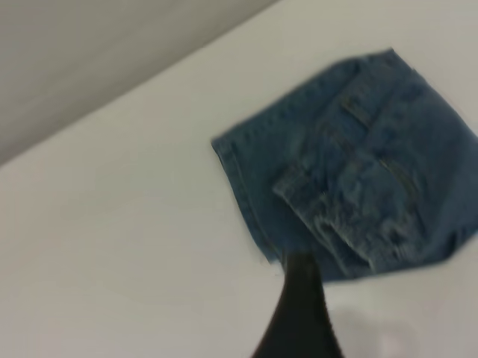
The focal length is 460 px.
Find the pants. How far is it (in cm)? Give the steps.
Position in the image: (358, 171)
Opposite edges: (257, 244), (460, 117)
Apparent size = √((460 − 257)² + (244 − 117)²) = 239 px
Actual size ≈ 28.5 cm
Distance from the camera = focal length × actual size ÷ apparent size = 460 × 28.5 ÷ 239 = 54.9 cm
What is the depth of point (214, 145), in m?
0.609
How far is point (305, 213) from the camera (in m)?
0.535
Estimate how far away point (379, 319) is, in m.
0.535
